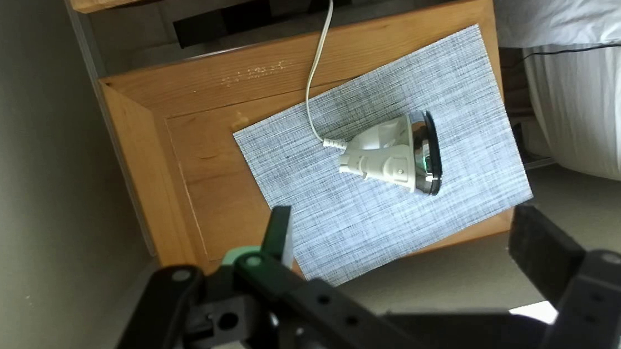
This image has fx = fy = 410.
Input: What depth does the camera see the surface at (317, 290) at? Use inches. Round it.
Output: 4 inches.
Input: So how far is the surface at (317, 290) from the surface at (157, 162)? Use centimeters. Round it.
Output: 64 centimeters.
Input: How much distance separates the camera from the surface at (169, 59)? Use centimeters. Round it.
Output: 121 centimeters.
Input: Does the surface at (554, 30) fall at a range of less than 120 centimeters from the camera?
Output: Yes.
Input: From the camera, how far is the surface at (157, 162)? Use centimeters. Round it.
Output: 68 centimeters.
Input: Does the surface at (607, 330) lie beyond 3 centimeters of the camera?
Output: Yes.
